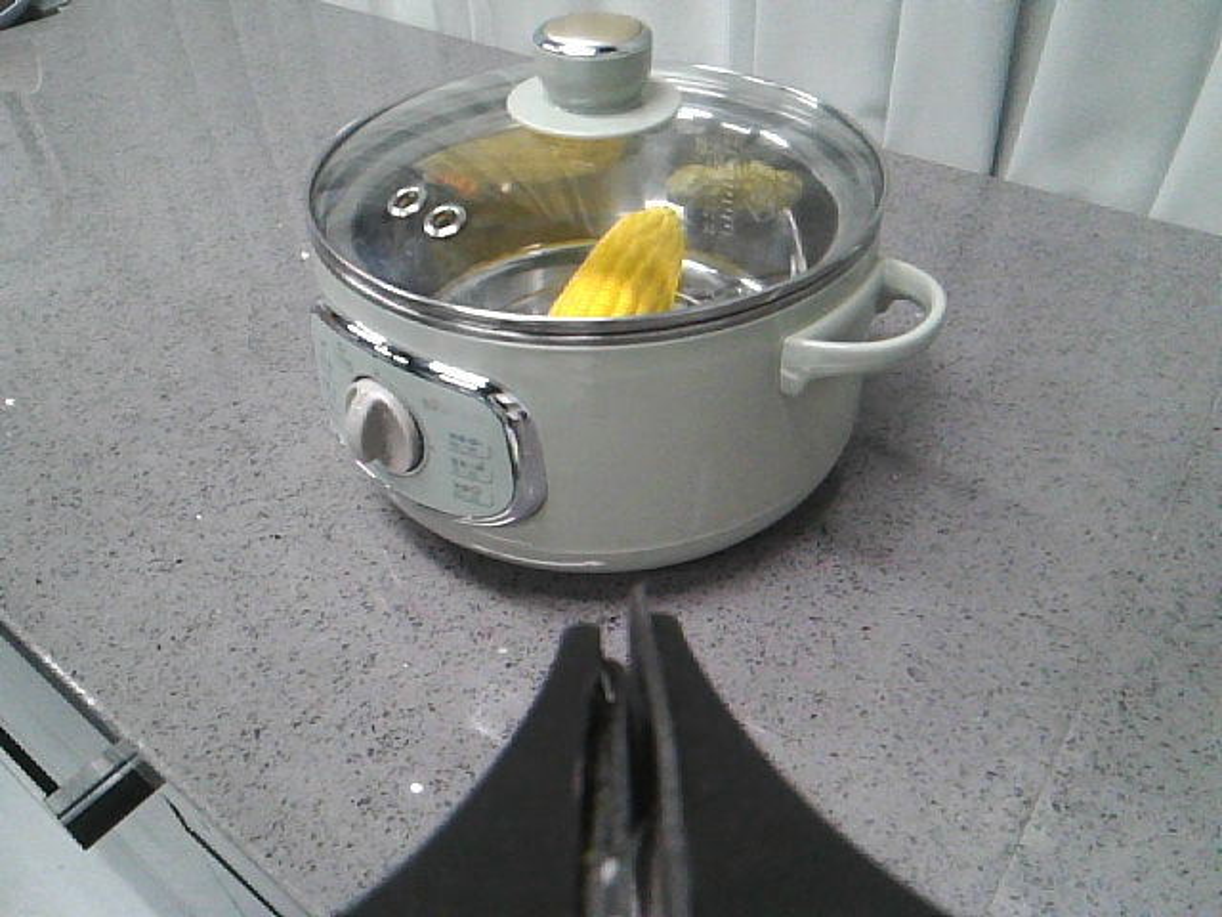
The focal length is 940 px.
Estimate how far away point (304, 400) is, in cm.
51.0
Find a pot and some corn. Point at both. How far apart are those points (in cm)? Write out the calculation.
Pot: at (625, 440), depth ≈ 33.6 cm
Corn: at (631, 272), depth ≈ 43.0 cm
Offset in the image plane ≈ 7.7 cm
Depth offset = 43.0 - 33.6 = 9.4 cm
Straight-line distance = √(offset in the image plane² + depth offset²) = √(7.7² + 9.4²) = 12.2 cm
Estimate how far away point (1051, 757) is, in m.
0.342
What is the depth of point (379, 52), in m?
0.923
